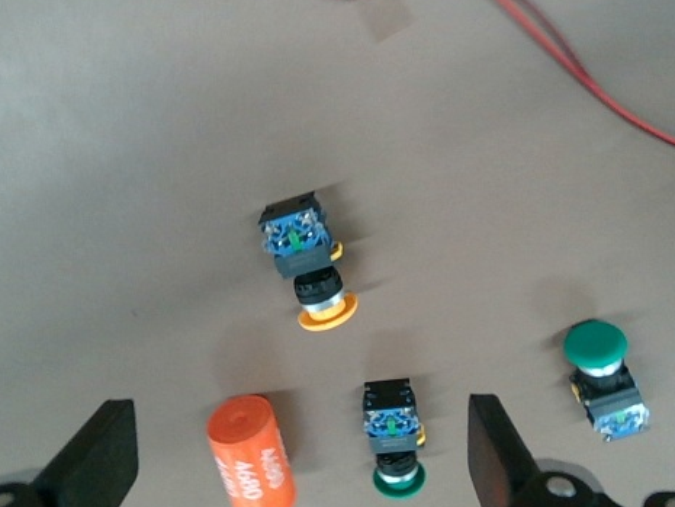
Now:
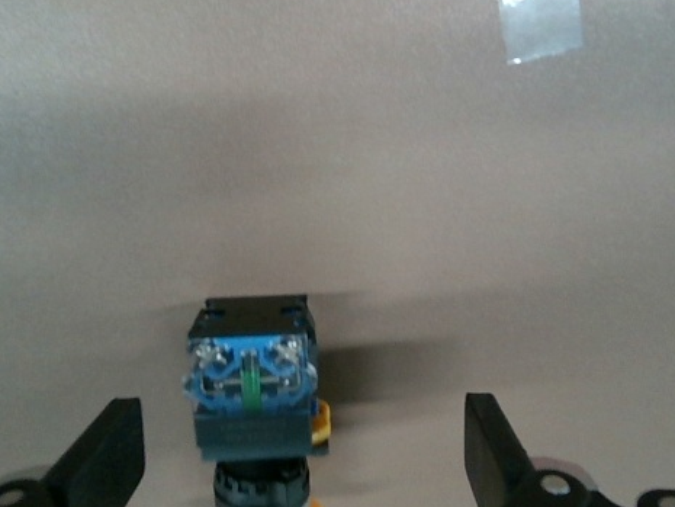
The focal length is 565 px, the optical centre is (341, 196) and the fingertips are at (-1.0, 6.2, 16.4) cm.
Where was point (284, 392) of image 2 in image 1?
[310, 238]
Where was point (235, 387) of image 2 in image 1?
[287, 241]
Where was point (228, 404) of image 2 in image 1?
[286, 250]
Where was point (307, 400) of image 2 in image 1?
[321, 239]
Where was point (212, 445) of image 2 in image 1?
[285, 271]
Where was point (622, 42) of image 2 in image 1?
[434, 14]
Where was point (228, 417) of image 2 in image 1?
[288, 256]
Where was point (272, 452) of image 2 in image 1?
[314, 268]
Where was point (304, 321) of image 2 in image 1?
[310, 203]
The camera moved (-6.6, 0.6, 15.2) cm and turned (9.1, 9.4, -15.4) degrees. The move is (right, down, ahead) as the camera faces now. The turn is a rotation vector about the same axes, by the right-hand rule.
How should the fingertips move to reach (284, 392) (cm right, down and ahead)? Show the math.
In image 1: (310, 238)
Lens distortion: small
Without the rotation = (310, 238) rotated by (-9.1, -9.4, 15.4) degrees = (191, 308)
Disparity in x = 191 − 284 = -93 px
Pixels from centre = 191 − 341 = -150 px
Depth = (focal length × move right − pixels from centre × move ahead) ÷ disparity = (565 × (-6.6) − (-150) × 15.2) ÷ (-93) = (-3729 − (-2280)) ÷ (-93) = -1449 ÷ (-93) = 15.6 cm
Right of the camera = (x − centre x) × depth ÷ focal length = (284 − 341) × 15.6 ÷ 565 = -1.6 cm
Down from the camera = (y − centre y) × depth ÷ focal length = (392 − 196) × 15.6 ÷ 565 = 5.4 cm
From the fingertips = (right, down, depth) − fingertips = (-1.6, 5.4, 15.6) − (-1.0, 6.2, 16.4) = (-0.6, -0.8, -0.8) cm
Between the fingers? yes
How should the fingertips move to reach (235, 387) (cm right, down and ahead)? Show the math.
In image 1: (287, 241)
Lens distortion: small
Without the rotation = (287, 241) rotated by (-9.1, -9.4, 15.4) degrees = (166, 305)
Disparity in y = 305 − 387 = -82 px
Pixels from centre = 305 − 196 = 109 px
Depth = (focal length × move down − pixels from centre × move ahead) ÷ disparity = (565 × 0.6 − 109 × 15.2) ÷ (-82) = (339 − 1656.8) ÷ (-82) = -1317.8 ÷ (-82) = 16.1 cm
Right of the camera = (x − centre x) × depth ÷ focal length = (235 − 341) × 16.1 ÷ 565 = -3.0 cm
Down from the camera = (y − centre y) × depth ÷ focal length = (387 − 196) × 16.1 ÷ 565 = 5.4 cm
From the fingertips = (right, down, depth) − fingertips = (-3.0, 5.4, 16.1) − (-1.0, 6.2, 16.4) = (-2.0, -0.8, -0.3) cm
Between the fingers? yes
